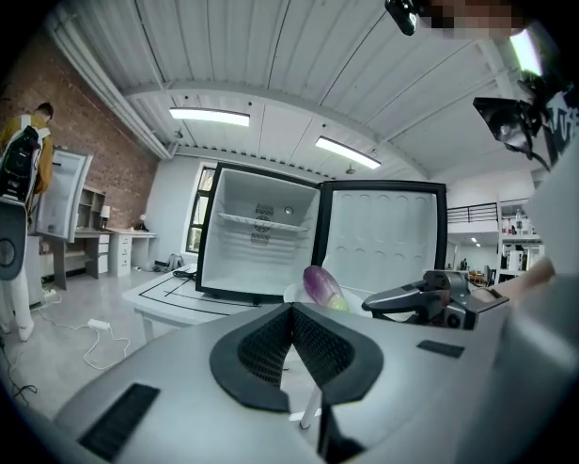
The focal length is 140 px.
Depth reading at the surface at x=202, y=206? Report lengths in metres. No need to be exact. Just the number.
3.2
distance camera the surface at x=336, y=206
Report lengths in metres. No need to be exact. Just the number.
0.5
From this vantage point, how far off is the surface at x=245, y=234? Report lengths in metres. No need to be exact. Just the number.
0.7
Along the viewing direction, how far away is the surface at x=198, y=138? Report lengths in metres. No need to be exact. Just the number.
2.5
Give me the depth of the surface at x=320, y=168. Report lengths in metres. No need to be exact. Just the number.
3.3
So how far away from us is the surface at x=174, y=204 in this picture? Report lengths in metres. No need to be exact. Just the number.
2.7
